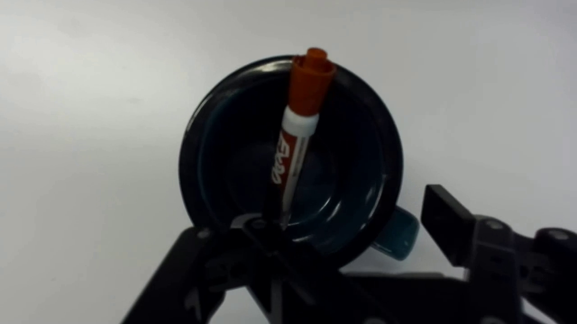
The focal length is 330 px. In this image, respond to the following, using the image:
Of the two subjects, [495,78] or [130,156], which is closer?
[130,156]

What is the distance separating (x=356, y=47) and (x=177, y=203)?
17.7 centimetres

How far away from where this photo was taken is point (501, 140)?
10.39 inches

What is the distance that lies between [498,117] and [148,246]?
0.930 ft

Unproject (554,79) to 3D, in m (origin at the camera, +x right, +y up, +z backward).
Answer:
(0.217, 0.069, -0.272)

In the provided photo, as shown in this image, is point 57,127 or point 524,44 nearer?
point 57,127

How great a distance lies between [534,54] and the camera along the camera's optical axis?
0.890ft

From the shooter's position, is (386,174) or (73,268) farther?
(73,268)

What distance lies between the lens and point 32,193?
22.3 cm

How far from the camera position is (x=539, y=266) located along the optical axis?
11.1 cm

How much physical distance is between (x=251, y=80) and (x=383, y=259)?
0.170 meters

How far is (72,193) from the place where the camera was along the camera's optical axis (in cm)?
22.6

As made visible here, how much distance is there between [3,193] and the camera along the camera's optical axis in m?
0.221

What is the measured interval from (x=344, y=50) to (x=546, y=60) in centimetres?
17.0

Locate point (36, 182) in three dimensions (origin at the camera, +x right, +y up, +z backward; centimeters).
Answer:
(-17.1, -1.3, -22.4)

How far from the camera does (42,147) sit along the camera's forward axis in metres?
0.226

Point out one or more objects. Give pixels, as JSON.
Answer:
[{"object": "cup", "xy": [349, 180]}]

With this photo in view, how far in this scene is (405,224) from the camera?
206 mm
